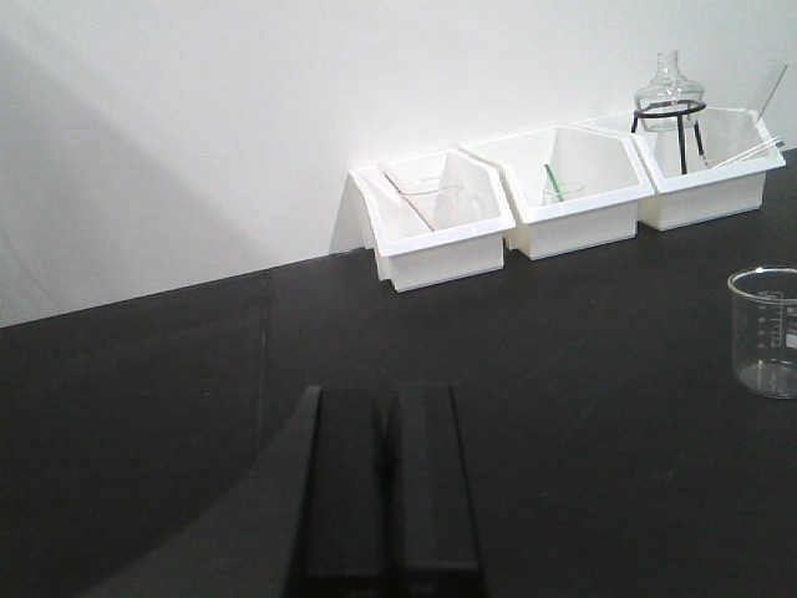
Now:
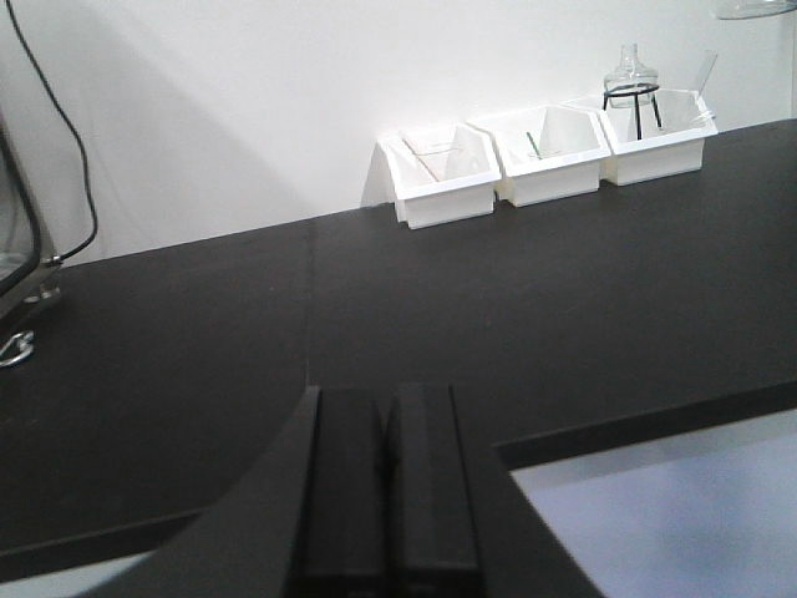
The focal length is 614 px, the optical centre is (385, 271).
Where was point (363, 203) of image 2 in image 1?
[332, 249]
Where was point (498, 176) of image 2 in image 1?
[511, 223]
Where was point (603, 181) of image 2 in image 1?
[640, 224]
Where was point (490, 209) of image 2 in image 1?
[499, 265]
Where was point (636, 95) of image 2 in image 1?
[679, 116]
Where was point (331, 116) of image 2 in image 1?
[290, 142]
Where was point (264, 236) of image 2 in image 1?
[206, 296]
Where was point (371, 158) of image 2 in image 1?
[343, 192]
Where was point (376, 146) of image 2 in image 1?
[349, 178]
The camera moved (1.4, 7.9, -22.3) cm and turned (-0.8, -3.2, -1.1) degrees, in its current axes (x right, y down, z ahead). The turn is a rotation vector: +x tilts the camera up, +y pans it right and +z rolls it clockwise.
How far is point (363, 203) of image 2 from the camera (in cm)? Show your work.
In image 1: (332, 249)
Lens distortion: small
Without the rotation = (332, 249) rotated by (0.8, 3.2, 1.1) degrees = (367, 240)
Parallax in y = 240 - 203 = 37 px
Pixels from centre = 240 - 271 = -31 px
Depth = (focal length * move down - pixels from centre * move ahead) / parallax = (614 * 7.9 - (-31) * (-22.3)) / 37 = (4850.6 - 691.3) / 37 = 4159.3 / 37 = 112.4 cm
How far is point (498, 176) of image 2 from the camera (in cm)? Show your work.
In image 1: (511, 223)
Lens distortion: small
Without the rotation = (511, 223) rotated by (0.8, 3.2, 1.1) degrees = (548, 216)
Parallax in x = 548 - 498 = 50 px
Pixels from centre = 548 - 385 = 163 px
Depth = (focal length * move right - pixels from centre * move ahead) / parallax = (614 * 1.4 - 163 * (-22.3)) / 50 = (859.6 - (-3634.9)) / 50 = 4494.5 / 50 = 89.9 cm
